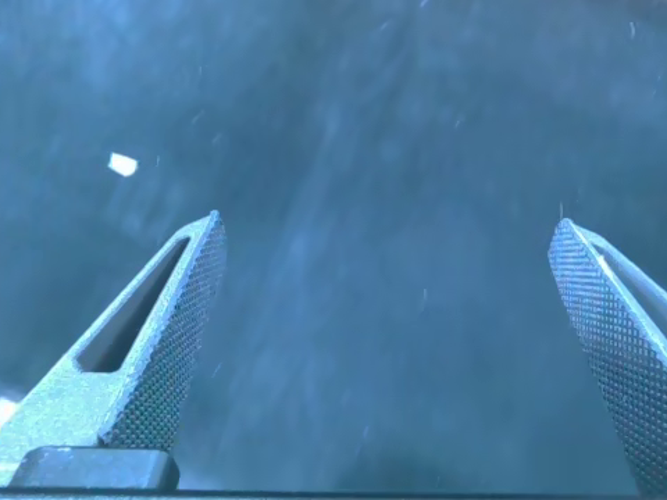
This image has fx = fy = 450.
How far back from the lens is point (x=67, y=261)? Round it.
0.34 metres
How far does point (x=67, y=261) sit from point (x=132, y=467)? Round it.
0.33 metres
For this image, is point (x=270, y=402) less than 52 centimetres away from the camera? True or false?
True
